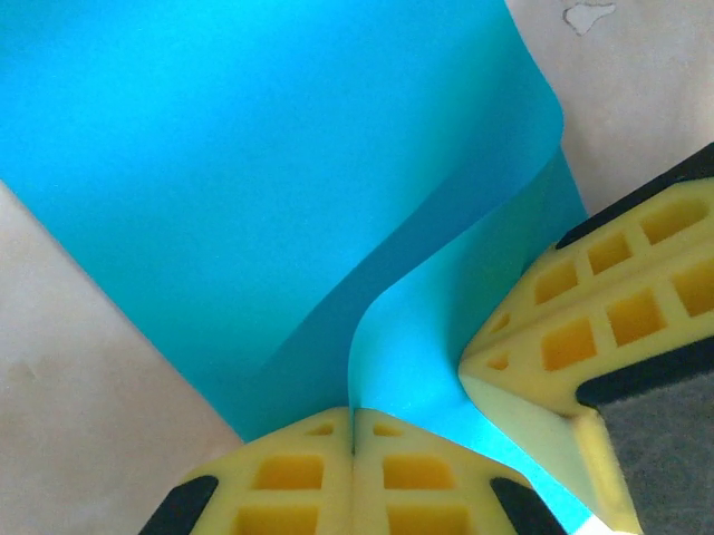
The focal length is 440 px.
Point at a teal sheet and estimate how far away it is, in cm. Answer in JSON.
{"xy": [247, 164], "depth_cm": 7.8}
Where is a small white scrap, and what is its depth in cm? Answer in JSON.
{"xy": [581, 16], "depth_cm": 10.1}
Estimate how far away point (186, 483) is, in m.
0.062
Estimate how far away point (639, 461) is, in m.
0.064
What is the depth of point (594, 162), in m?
0.110
